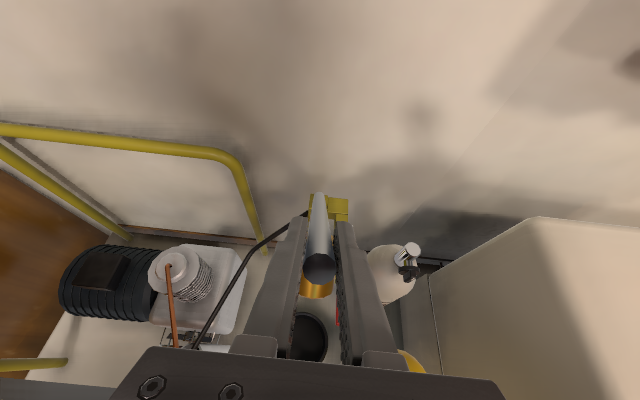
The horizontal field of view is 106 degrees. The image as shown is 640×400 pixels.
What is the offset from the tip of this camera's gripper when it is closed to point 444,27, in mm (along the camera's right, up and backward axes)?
(136, 210, -99)

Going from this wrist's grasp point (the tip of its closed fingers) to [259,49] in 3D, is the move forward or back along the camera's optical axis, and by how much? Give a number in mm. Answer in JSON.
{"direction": "forward", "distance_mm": 135}

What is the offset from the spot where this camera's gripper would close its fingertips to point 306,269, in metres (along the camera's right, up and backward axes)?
(-0.008, -0.015, 0.042)

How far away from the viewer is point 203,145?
45.7 cm

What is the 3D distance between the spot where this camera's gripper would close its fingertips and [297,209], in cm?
47.1

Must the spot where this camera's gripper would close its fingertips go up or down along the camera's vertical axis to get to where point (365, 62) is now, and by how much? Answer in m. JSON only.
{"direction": "up", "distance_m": 0.194}

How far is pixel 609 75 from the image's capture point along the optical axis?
293mm

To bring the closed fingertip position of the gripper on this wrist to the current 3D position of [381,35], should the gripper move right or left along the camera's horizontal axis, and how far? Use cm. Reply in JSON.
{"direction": "right", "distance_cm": 7.0}

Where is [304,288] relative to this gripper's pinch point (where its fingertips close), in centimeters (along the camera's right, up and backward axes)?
(-1.3, -4.9, -2.3)

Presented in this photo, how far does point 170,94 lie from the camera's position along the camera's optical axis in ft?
1.207

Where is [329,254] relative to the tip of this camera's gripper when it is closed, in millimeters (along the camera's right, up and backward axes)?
(4, -8, 40)

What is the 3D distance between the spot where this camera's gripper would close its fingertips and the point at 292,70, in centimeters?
24.9

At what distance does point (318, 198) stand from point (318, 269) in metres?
0.188

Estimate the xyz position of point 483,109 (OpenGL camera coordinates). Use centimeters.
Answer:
(23.4, 12.9, -34.6)

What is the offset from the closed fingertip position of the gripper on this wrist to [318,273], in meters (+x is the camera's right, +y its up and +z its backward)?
(-0.001, -0.018, 0.041)

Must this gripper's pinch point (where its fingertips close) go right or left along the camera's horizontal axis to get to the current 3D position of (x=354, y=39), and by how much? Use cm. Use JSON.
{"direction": "right", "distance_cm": 4.0}

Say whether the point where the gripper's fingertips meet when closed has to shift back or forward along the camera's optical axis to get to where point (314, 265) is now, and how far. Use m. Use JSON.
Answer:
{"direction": "back", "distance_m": 0.042}

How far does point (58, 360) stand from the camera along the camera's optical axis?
62.6 cm
